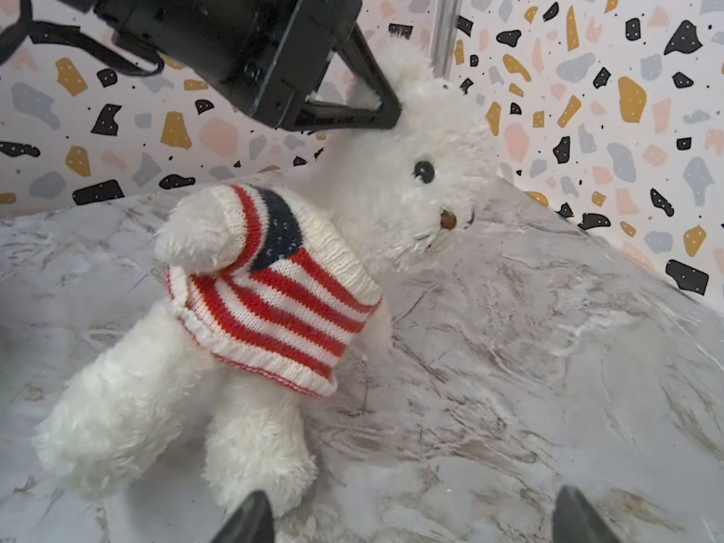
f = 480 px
* **remaining TCP advance to the red-and-white striped sweater at (276, 313):** 6.9 inches
* **the teddy bear at (280, 257) forward separation from the fingertips along the approach axis:** 7.3 inches
* **the red-and-white striped sweater at (276, 313) side relative to gripper (left/right):** left
* **the teddy bear at (280, 257) lateral displacement from the jaws:** left 2.9 inches
